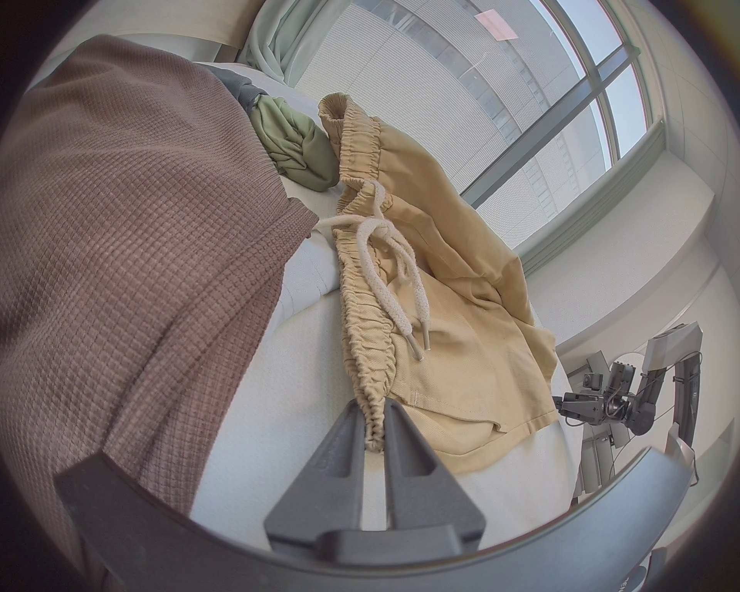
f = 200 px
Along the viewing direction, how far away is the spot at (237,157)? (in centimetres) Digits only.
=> 7.6
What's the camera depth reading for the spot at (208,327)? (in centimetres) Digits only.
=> 4.6
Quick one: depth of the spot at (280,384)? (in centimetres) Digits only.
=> 7.2
